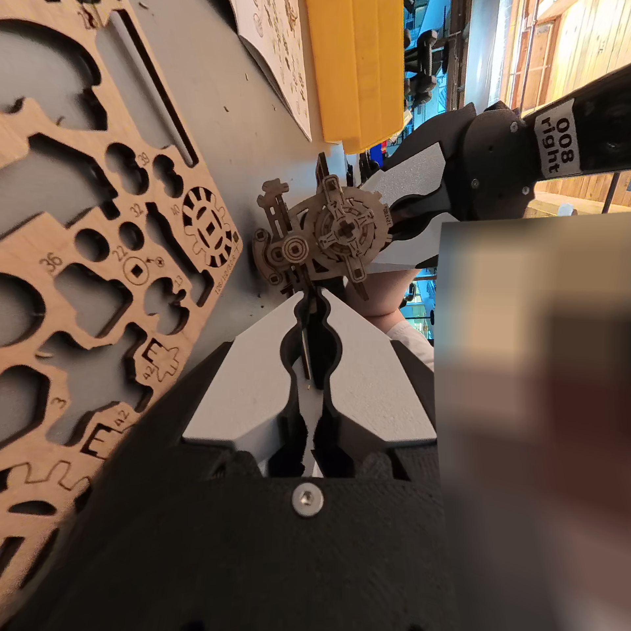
What's the camera depth reading for the spot at pixel (236, 66)? Answer in a sentence.

As far as I can tell, the spot at pixel (236, 66) is 139 mm from the camera.

The spot at pixel (120, 355) or the spot at pixel (226, 13), which one's closer? Answer in a sentence.

Comparing the spot at pixel (226, 13) with the spot at pixel (120, 355), the nearer to the camera is the spot at pixel (120, 355).

What's the range from the camera to the spot at pixel (453, 143)? Answer in a sentence.

Seen from the camera, the spot at pixel (453, 143) lies at a depth of 165 mm.

Which sits in front relative to the camera, the spot at pixel (211, 61) or the spot at pixel (603, 179)? Answer in a sentence.

Between the spot at pixel (211, 61) and the spot at pixel (603, 179), the one closer to the camera is the spot at pixel (211, 61).

From the camera, how far is the spot at pixel (165, 306)? Answer in a sentence.

Along the camera's viewing axis, the spot at pixel (165, 306) is 86 mm out.

